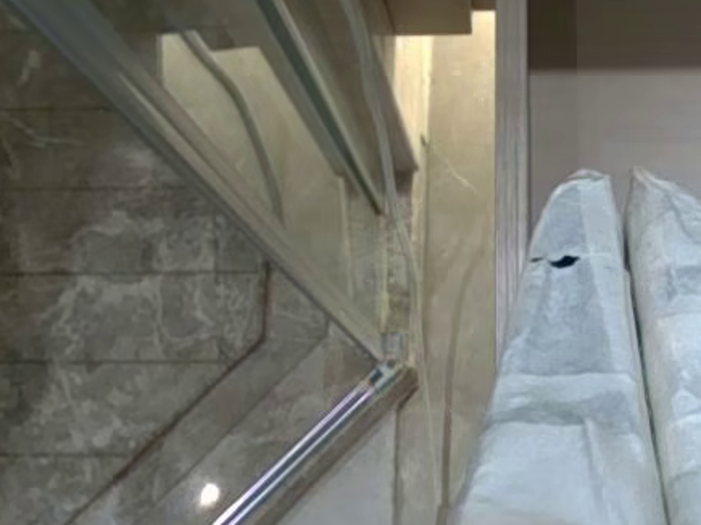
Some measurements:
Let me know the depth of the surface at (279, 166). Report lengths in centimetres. Approximately 55.4 cm
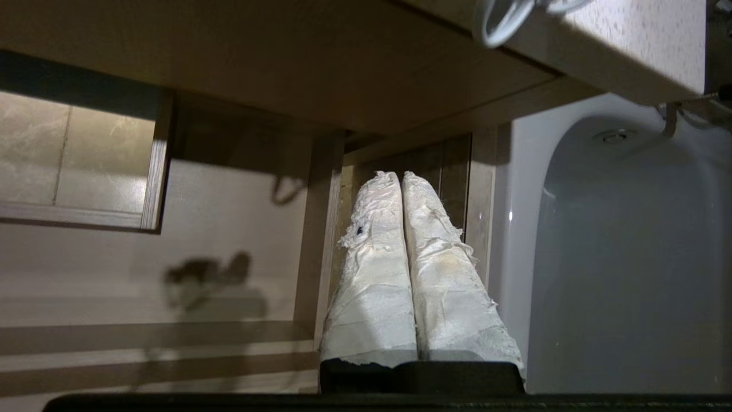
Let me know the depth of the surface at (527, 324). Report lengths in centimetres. Approximately 50.7 cm
